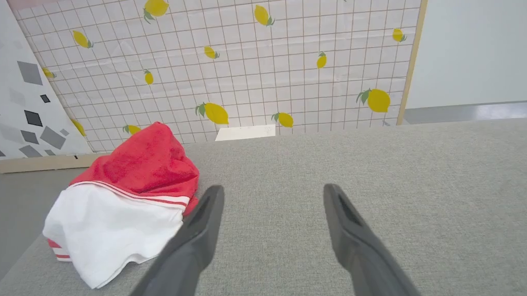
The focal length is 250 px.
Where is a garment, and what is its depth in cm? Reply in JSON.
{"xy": [113, 218], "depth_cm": 25.6}
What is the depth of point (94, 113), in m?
0.967
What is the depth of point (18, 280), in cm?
26.7
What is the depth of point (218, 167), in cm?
37.5
